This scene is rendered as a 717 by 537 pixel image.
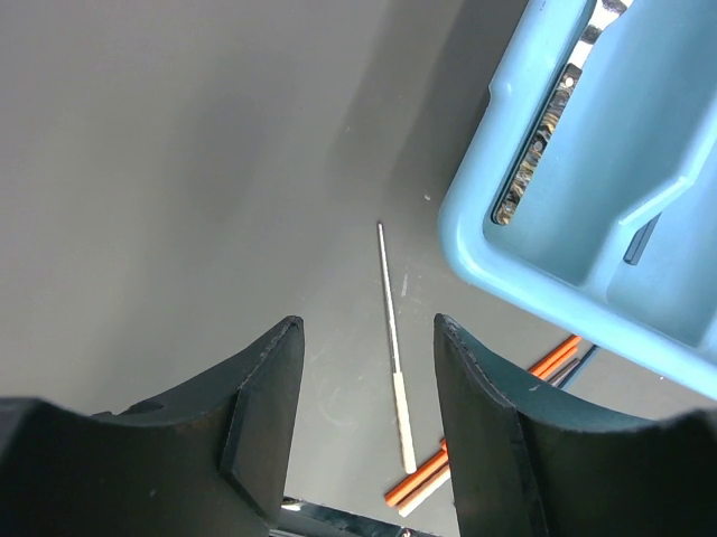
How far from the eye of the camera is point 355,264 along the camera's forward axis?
283 mm

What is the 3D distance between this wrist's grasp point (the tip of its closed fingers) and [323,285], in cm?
13.3

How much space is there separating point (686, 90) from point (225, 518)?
35.3 cm

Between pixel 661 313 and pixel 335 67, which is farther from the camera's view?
pixel 661 313

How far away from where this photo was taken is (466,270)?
20.4cm

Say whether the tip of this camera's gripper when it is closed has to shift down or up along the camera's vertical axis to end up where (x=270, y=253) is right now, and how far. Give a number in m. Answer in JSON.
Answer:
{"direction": "up", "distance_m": 0.029}

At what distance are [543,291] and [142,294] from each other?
0.722 ft

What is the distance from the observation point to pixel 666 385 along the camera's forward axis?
15.13 inches

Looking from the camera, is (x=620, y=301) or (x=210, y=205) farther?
(x=620, y=301)

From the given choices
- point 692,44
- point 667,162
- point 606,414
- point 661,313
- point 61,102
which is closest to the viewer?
point 606,414

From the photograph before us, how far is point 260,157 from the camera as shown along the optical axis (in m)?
0.254

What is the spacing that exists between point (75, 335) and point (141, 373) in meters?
0.042

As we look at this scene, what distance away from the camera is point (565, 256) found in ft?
1.028

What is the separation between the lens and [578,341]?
346 millimetres

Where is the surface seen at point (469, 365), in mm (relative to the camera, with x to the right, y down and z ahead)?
(24, 22, 98)

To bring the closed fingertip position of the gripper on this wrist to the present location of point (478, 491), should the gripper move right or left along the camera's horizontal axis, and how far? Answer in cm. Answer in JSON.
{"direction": "right", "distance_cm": 2.2}

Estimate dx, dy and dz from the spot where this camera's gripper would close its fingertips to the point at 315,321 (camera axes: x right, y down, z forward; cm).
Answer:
(-3.2, 1.5, 13.3)

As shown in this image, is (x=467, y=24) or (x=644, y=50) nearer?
(x=467, y=24)

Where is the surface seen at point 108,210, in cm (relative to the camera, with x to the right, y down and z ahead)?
(-14.0, -3.2, 23.7)

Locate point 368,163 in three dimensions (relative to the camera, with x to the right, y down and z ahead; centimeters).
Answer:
(0.2, -6.6, 27.2)

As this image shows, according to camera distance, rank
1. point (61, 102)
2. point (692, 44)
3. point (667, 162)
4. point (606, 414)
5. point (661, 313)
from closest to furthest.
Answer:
1. point (606, 414)
2. point (61, 102)
3. point (667, 162)
4. point (692, 44)
5. point (661, 313)

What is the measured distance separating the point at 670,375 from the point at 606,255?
0.079 meters

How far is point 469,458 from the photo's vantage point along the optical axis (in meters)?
0.095

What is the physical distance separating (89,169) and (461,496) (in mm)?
238

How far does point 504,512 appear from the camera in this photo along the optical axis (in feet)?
0.240

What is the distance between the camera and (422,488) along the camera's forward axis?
32.8cm

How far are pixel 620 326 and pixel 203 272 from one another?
238 millimetres
